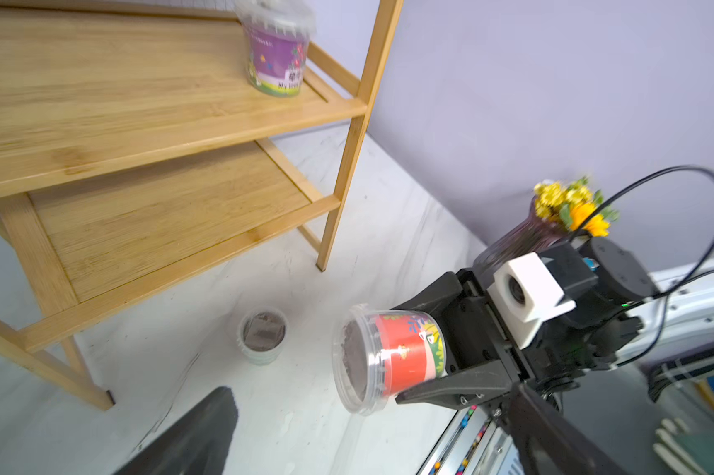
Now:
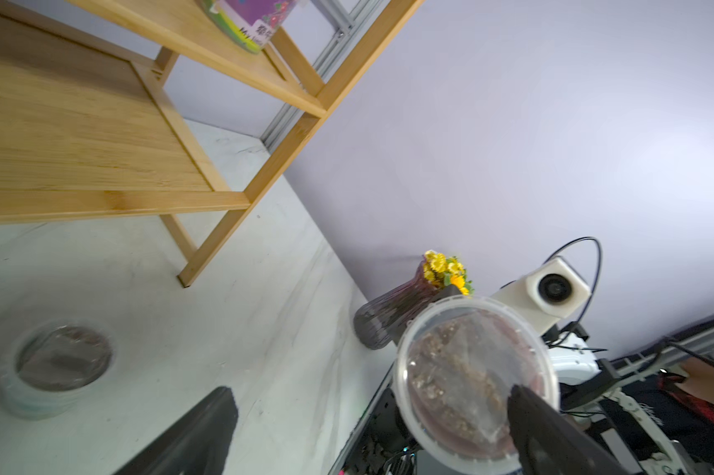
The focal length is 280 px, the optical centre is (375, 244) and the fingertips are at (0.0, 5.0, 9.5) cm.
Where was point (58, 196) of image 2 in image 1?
[227, 243]
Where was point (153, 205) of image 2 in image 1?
[275, 230]
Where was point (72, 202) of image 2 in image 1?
[234, 245]
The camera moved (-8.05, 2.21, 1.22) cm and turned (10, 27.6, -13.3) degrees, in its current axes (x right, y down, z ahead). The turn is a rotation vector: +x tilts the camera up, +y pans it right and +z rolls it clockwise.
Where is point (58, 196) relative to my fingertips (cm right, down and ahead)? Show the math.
Match in image 1: (227, 243)
Lens distortion: small
Corrected for the turn = (227, 243) rotated by (-10, -27.6, 13.3) degrees = (-31, 231)
Disparity in x = -31 - 58 = -89 px
Pixels from centre = -31 - 375 = -406 px
Depth = (focal length × move right - pixels from centre × move ahead) / disparity = (280 × (-8.05) - (-406) × 1.22) / (-89) = (-2254 - (-495.32)) / (-89) = -1758.68 / (-89) = 19.8 cm
Right of the camera ≈ -22.6 cm
Down from the camera ≈ -3.2 cm
From the fingertips = (right, down, depth) - fingertips = (-22.6, -3.2, 19.8) - (0.0, 5.0, 9.5) = (-22.6, -8.2, 10.3) cm
Would closing now pinch that exact spot? no
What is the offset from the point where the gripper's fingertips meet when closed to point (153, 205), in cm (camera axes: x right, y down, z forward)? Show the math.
Match in image 1: (275, 230)
Lens distortion: small
Corrected for the turn = (275, 230) rotated by (-10, -27.6, 13.3) degrees = (77, 232)
Disparity in x = 77 - 153 = -76 px
Pixels from centre = 77 - 375 = -298 px
Depth = (focal length × move right - pixels from centre × move ahead) / disparity = (280 × (-8.05) - (-298) × 1.22) / (-76) = (-2254 - (-363.56)) / (-76) = -1890.44 / (-76) = 24.9 cm
Right of the camera ≈ -19.8 cm
Down from the camera ≈ -3.3 cm
From the fingertips = (right, down, depth) - fingertips = (-19.8, -3.3, 24.9) - (0.0, 5.0, 9.5) = (-19.8, -8.3, 15.4) cm
Would closing now pinch that exact spot? no
